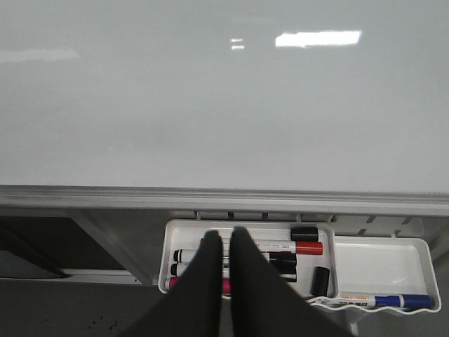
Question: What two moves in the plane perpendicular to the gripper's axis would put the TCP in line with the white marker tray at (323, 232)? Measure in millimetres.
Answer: 116 millimetres to the right / 152 millimetres down

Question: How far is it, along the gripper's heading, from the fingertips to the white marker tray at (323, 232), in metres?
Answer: 0.252 metres

